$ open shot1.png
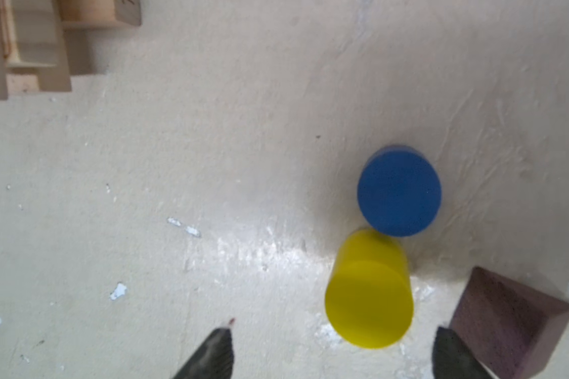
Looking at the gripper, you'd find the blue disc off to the right in this shot.
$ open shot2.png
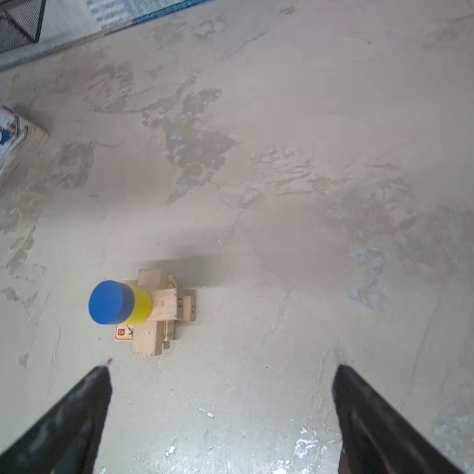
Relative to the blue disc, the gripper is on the right.
